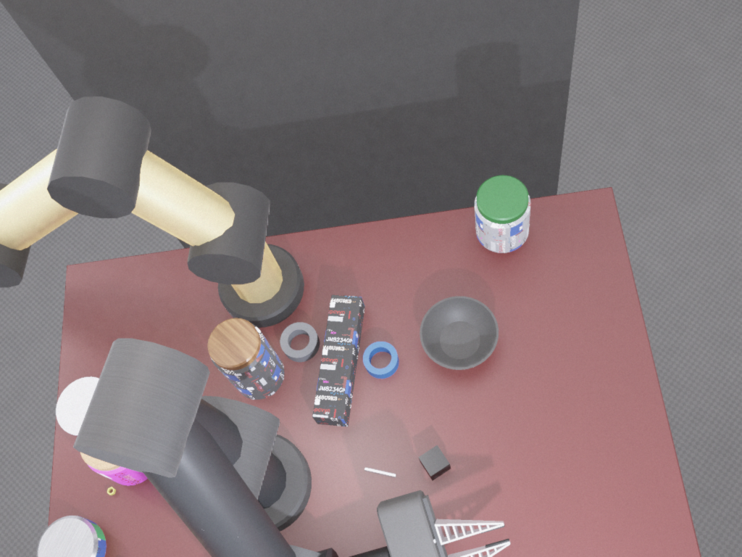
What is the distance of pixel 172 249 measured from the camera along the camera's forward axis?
2.331m

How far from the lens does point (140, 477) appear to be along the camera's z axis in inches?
46.13

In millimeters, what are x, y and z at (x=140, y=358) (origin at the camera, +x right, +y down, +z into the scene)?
(-222, 77, 824)

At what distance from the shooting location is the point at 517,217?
1.176 metres

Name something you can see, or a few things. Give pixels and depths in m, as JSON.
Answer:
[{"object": "box", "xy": [339, 361], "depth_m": 1.187}]

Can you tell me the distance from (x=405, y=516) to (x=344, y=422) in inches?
7.38

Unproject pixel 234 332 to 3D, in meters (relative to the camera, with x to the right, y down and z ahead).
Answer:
(-0.177, 0.070, 1.113)

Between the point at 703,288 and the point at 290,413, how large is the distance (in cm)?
127.9

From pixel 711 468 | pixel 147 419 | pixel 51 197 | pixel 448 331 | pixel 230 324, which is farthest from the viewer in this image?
pixel 711 468

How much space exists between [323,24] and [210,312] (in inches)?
19.68

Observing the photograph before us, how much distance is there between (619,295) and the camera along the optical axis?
121.1cm

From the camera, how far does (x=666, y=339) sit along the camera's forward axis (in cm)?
204.0

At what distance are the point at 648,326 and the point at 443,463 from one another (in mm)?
1109

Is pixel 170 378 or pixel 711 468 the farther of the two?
pixel 711 468

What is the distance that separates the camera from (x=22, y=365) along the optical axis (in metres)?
2.246

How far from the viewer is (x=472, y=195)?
192.0 centimetres

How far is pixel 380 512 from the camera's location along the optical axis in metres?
1.024
